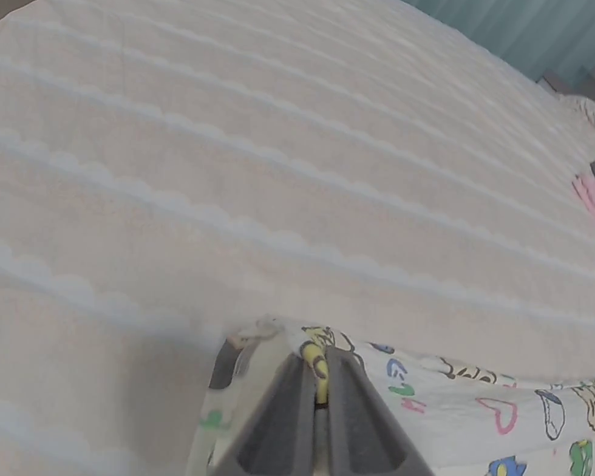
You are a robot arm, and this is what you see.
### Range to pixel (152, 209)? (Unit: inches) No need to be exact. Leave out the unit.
8

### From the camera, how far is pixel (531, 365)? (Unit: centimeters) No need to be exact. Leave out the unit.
23

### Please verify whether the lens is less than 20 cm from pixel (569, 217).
no

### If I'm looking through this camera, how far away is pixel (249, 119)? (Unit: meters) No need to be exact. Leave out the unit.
0.27

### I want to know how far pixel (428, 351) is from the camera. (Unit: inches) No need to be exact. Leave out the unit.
8

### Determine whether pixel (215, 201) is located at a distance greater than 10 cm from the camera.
yes

